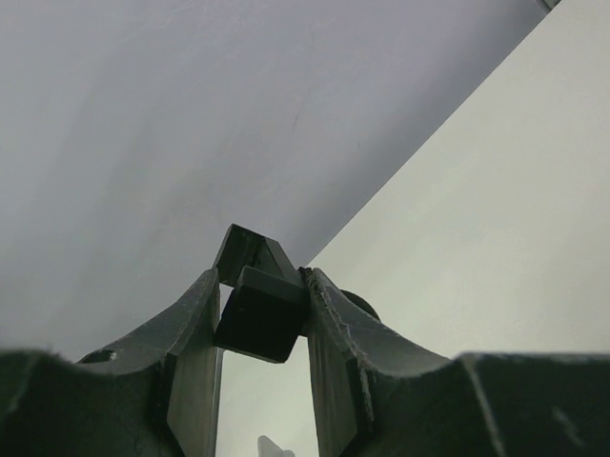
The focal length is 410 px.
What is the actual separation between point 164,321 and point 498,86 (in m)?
0.52

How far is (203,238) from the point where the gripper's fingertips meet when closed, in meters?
0.53

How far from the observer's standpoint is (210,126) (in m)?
0.57

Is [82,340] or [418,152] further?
[82,340]

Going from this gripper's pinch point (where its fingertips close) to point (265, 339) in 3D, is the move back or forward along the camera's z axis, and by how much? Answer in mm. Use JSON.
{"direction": "back", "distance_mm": 22}

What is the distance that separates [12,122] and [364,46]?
490 millimetres

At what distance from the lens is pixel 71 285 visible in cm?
68.0

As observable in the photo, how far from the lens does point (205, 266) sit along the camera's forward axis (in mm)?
688

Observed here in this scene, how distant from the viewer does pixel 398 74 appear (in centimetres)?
56.5

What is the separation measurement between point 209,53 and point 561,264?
450mm

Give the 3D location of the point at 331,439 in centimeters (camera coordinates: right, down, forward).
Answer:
(0.6, 4.9, 9.5)

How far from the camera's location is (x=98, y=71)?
0.52m

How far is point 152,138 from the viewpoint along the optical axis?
22.42 inches

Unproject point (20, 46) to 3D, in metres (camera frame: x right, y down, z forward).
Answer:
(-0.361, -0.232, 0.488)

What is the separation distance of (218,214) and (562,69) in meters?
0.47

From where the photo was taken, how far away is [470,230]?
410 mm

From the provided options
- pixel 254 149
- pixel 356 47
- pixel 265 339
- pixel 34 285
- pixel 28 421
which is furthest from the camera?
pixel 34 285

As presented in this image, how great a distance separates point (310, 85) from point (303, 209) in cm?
19.0

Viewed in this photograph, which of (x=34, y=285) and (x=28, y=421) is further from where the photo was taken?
(x=34, y=285)

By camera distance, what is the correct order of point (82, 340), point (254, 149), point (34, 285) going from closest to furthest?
point (254, 149)
point (34, 285)
point (82, 340)

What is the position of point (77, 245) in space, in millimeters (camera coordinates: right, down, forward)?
(-373, 27, 642)

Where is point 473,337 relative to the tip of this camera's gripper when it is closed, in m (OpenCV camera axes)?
(0.150, 0.071, 0.195)

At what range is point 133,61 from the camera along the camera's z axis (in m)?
0.52

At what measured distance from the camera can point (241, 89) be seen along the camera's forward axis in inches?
21.67

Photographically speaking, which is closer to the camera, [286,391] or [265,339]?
[265,339]

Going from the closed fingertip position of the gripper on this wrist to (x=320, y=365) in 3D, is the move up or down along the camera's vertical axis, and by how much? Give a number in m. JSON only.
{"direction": "down", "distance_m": 0.019}

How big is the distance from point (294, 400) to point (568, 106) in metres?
0.41
